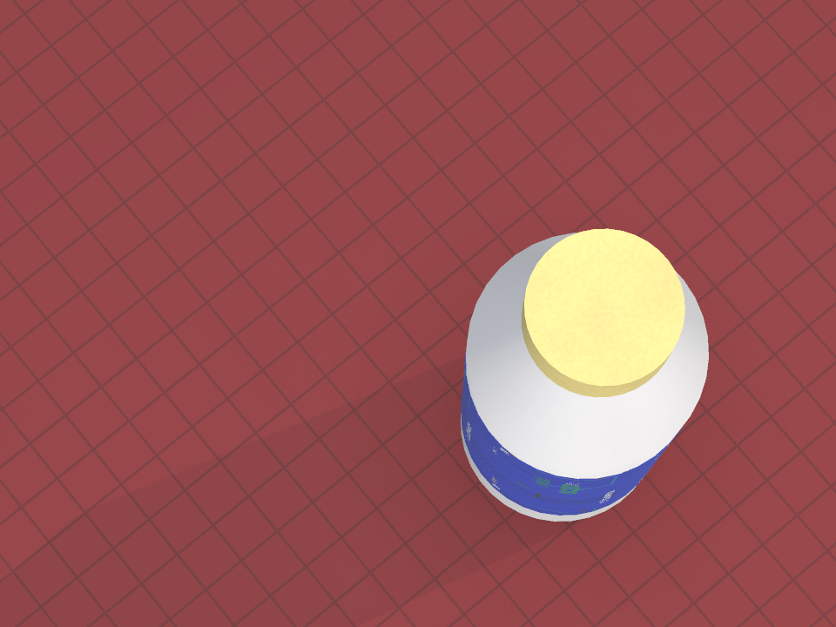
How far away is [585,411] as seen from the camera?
0.420 m

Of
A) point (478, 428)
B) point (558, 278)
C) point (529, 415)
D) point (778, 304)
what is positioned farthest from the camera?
point (778, 304)

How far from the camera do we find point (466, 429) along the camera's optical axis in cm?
50.6

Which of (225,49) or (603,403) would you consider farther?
(225,49)

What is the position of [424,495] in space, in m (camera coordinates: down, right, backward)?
(0.046, 0.002, -0.539)

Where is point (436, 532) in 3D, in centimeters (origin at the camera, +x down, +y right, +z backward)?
(5.5, 0.5, -53.7)

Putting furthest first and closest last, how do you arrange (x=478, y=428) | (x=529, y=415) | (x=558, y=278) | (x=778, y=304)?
(x=778, y=304)
(x=478, y=428)
(x=529, y=415)
(x=558, y=278)

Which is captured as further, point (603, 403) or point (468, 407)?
point (468, 407)

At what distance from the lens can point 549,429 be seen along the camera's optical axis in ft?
1.408

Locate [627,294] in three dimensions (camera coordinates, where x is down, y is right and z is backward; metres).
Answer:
(-0.003, 0.039, -0.401)

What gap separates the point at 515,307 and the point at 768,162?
0.503ft

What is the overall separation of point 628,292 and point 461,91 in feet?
0.557

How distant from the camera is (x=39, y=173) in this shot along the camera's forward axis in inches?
21.88

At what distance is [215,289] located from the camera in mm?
549

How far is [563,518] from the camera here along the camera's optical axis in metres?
0.531

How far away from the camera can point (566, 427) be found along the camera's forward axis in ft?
1.398

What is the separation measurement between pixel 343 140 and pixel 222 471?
9.1 cm

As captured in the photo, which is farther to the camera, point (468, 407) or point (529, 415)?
point (468, 407)

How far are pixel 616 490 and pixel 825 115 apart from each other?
0.129 metres

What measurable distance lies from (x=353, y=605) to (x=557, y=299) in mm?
158

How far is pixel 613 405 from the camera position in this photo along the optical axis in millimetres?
419

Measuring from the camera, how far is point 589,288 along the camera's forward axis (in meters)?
0.401
